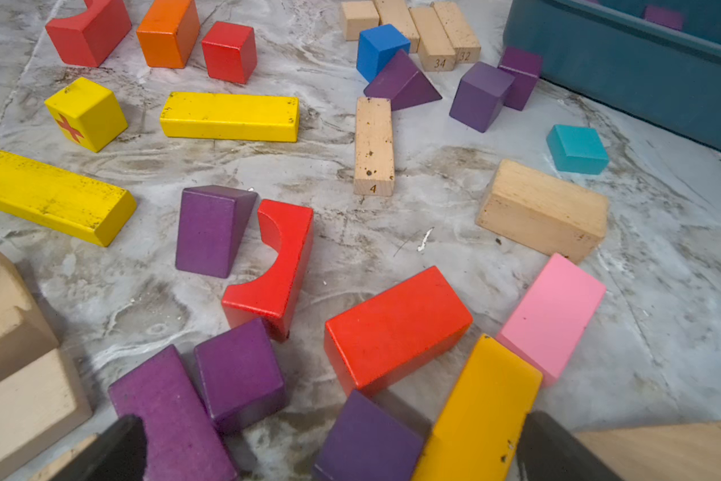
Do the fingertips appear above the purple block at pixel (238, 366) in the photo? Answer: No.
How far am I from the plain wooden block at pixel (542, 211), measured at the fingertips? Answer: Estimated at 16.2 centimeters.
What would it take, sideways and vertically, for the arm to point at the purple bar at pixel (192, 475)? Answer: 5.3 centimeters to the left and 5.4 centimeters down in the end effector's frame.
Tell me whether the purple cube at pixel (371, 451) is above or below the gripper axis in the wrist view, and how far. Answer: Approximately 4.0 centimeters down.
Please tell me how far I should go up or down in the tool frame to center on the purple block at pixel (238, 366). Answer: The TCP, moving up or down in the tool frame to center on the purple block at pixel (238, 366), needs to go 2.7 centimeters down.
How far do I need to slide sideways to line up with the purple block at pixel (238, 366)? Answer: 3.9 centimeters to the left.
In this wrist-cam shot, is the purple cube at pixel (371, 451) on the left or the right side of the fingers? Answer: Right.
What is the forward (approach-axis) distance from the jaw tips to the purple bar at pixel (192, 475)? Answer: Approximately 2.3 centimeters.
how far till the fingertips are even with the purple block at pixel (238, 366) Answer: Around 4.6 centimeters to go.
